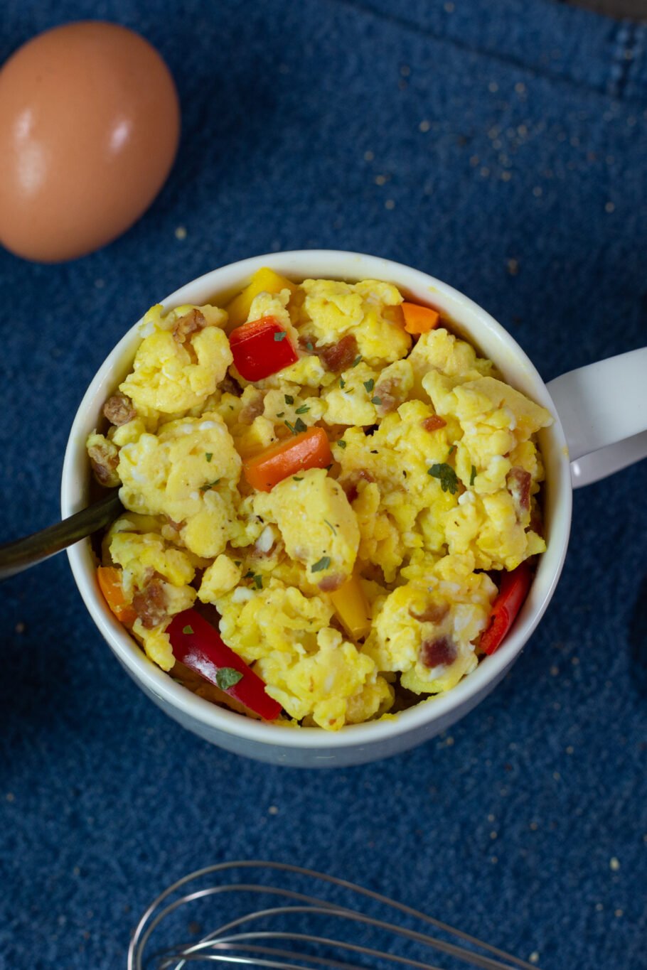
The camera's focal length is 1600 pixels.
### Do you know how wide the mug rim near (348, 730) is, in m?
It's about 0.100 m across.

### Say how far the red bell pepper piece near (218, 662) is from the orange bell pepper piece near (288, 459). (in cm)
About 4.2 cm.

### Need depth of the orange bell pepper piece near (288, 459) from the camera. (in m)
0.314 m.

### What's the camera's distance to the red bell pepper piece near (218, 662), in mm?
It's about 312 mm away.

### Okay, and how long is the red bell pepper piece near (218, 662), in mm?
That's around 28 mm.

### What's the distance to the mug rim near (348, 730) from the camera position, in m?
Its depth is about 0.306 m.

